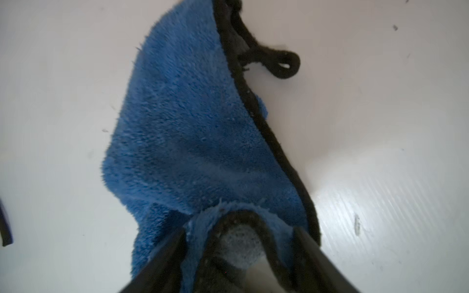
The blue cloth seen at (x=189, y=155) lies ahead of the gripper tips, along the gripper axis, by 0.030m.
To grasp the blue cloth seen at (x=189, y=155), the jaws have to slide left.
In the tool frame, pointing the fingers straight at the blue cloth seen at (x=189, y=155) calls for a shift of 0.033m left and 0.034m up.
